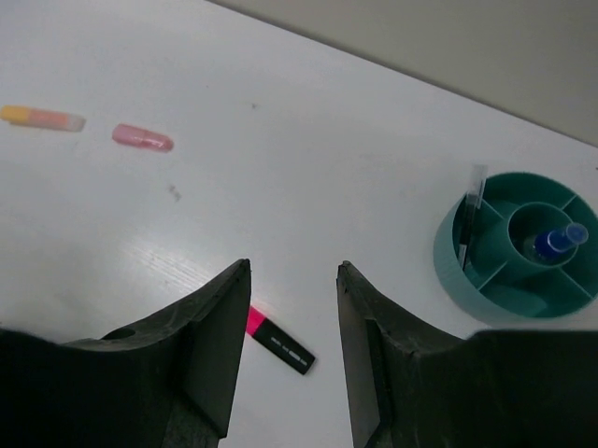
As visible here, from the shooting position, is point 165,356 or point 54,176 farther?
point 54,176

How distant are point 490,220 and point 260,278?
0.266 meters

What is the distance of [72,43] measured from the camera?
587 millimetres

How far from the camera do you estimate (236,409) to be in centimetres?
40.4

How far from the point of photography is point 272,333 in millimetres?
414

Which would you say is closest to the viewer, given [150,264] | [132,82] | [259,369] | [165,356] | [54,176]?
[165,356]

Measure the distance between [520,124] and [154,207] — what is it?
0.510 meters

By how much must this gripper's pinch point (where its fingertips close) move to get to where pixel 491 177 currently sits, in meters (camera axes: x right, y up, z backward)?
(0.197, 0.064, -0.229)

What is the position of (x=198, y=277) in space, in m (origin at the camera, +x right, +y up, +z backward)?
(-0.135, -0.070, -0.454)

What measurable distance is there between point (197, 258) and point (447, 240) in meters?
0.295

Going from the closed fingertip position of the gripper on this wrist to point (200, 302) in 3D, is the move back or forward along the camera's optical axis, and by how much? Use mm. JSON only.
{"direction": "back", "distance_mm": 51}

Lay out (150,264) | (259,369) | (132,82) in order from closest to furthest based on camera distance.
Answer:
(259,369), (150,264), (132,82)

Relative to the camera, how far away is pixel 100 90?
0.554 metres

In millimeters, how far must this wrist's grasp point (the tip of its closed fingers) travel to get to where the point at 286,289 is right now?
302

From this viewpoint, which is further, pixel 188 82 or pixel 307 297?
pixel 188 82

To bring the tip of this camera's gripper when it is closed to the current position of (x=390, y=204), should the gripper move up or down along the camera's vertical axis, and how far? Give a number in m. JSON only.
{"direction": "up", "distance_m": 0.040}

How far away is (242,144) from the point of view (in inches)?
20.12

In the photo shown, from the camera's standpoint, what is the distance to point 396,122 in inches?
20.07

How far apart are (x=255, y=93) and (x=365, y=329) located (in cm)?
51.1

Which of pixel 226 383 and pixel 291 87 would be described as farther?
pixel 291 87

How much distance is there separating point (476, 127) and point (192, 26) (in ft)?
1.526

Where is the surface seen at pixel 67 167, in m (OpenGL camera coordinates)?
(-0.339, 0.076, -0.514)

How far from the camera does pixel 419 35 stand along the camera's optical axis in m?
0.466

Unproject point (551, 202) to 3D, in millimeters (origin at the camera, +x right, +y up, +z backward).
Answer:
(262, 21, -389)

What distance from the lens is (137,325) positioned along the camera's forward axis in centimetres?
8.4

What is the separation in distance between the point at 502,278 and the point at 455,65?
0.282 meters

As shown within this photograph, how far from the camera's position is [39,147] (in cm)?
52.7
